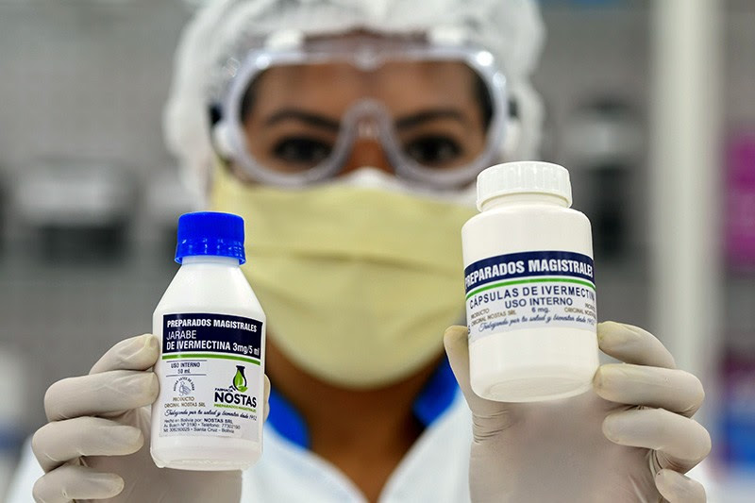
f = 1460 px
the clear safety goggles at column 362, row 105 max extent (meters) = 0.167
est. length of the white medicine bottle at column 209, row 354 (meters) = 0.102
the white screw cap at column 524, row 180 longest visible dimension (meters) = 0.036
